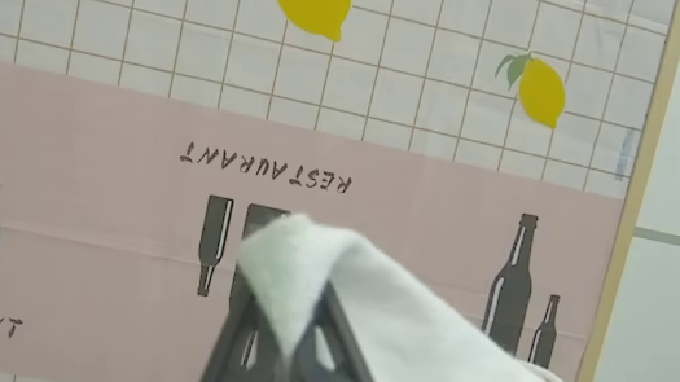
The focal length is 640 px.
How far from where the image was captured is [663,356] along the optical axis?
0.884 m

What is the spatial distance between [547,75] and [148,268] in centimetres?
47.0

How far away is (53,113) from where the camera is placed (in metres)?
0.583

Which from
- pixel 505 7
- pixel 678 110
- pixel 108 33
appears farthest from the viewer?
pixel 678 110

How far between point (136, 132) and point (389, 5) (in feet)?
0.951

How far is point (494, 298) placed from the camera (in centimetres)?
73.1

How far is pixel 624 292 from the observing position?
856mm

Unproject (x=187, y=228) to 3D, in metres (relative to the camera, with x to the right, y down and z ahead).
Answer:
(-0.153, 0.036, 0.615)

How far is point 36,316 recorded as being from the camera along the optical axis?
57.8 centimetres

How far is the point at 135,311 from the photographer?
1.969 feet

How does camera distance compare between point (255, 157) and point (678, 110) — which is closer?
point (255, 157)

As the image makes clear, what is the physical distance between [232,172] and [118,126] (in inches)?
4.73

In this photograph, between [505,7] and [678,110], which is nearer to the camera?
[505,7]

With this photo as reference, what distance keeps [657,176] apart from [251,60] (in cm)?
54.0

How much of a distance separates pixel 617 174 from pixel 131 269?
54.3 centimetres

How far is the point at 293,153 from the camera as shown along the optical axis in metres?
0.652

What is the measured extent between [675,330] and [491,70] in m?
0.463

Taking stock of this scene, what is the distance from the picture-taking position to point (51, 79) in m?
0.584

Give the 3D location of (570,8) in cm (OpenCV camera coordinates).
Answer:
(24.5, -19.6, 72.9)

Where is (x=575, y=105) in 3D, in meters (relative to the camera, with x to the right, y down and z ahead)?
(0.254, -0.093, 0.731)

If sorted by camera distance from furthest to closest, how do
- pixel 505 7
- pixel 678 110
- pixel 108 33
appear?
pixel 678 110 → pixel 505 7 → pixel 108 33

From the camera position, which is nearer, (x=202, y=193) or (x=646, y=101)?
(x=202, y=193)

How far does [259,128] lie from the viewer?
2.105 feet
